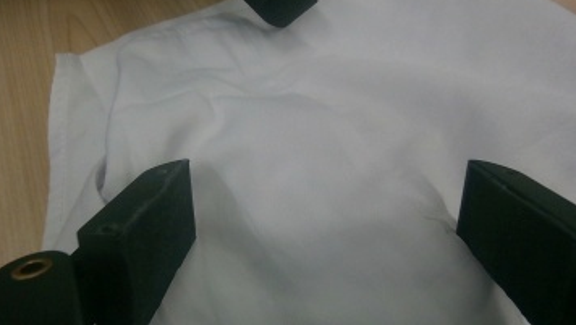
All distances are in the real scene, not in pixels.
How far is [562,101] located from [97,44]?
210 mm

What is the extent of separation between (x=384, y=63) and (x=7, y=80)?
17.0 centimetres

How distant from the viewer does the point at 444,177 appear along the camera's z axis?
122mm

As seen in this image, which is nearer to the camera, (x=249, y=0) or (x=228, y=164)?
(x=228, y=164)

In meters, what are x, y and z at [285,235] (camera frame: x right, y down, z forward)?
(-0.001, 0.019, 0.093)

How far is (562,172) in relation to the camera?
0.13 meters

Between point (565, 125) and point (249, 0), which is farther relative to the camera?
point (249, 0)

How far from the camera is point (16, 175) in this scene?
0.438ft

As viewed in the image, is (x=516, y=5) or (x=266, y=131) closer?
(x=266, y=131)

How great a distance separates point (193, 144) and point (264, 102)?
4.0cm

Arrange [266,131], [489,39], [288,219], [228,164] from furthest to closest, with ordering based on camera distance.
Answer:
[489,39] > [266,131] > [228,164] > [288,219]

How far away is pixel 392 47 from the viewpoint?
0.545 feet

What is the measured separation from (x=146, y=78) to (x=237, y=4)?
69mm

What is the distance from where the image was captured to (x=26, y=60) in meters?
0.17

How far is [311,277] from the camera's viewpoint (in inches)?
3.59

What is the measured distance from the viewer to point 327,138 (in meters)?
0.14

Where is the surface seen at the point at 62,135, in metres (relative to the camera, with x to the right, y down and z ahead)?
(-0.090, -0.011, 0.142)

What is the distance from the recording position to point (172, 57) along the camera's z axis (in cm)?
16.4

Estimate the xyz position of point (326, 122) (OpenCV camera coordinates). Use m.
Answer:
(0.015, -0.016, 0.140)

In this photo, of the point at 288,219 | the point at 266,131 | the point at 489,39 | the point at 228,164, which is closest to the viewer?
the point at 288,219

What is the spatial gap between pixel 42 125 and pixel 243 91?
8.3 centimetres

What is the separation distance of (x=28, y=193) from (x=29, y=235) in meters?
0.02

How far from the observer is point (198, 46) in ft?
0.55
